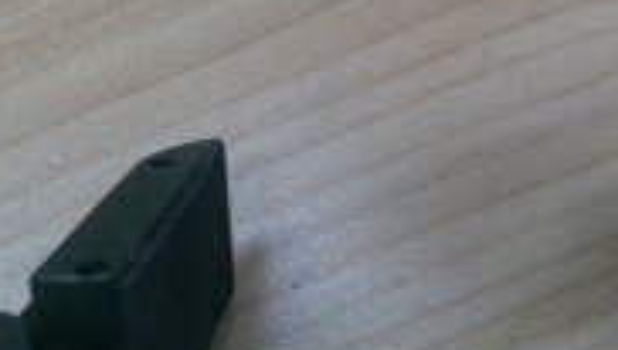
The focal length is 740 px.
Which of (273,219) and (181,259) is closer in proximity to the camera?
(181,259)

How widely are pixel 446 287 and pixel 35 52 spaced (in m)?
0.080

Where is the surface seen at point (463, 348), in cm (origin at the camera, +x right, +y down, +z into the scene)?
(2.2, 2.4, 10.2)

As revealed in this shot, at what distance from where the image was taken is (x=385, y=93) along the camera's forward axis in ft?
0.400

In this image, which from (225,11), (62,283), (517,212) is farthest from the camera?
(225,11)

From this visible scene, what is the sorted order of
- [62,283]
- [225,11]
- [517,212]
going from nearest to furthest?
[62,283]
[517,212]
[225,11]

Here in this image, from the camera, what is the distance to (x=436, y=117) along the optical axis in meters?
0.119

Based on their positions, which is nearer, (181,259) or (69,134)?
(181,259)

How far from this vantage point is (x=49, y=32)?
133 mm

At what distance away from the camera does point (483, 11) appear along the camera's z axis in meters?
0.128

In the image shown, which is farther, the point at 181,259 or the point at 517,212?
the point at 517,212

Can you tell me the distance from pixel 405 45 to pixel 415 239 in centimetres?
3.6

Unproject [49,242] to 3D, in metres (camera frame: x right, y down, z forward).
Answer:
(-0.038, 0.010, 0.114)

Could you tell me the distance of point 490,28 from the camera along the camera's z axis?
126 mm

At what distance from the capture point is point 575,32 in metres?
0.125

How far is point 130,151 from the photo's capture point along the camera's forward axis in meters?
0.121

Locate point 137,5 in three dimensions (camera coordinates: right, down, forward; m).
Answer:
(-0.030, -0.030, 0.135)

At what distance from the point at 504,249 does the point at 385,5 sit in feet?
0.164

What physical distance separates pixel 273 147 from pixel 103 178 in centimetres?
2.7

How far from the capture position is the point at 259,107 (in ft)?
0.403

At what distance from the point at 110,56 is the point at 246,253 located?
0.145 ft

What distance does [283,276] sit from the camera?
0.109 m

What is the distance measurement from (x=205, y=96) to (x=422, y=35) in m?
0.039
